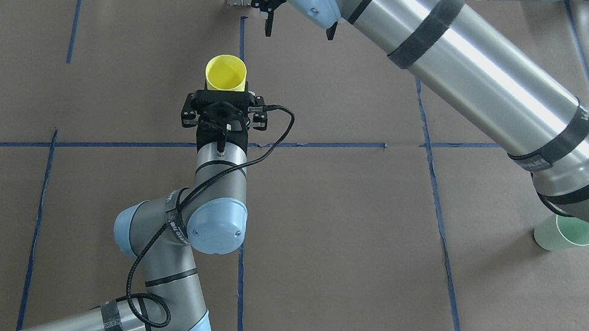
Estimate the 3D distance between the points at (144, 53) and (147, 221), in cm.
55.1
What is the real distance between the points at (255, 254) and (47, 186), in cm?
44.7
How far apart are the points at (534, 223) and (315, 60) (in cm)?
57.2
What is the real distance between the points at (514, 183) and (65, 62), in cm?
101.6
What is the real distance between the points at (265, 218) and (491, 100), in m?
0.511
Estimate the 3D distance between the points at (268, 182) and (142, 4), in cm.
55.8
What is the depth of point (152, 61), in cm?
97.6
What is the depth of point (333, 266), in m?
0.808
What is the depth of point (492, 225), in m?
0.838
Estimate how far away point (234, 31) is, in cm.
100.4
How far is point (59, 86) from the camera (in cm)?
94.2
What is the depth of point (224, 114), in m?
0.584
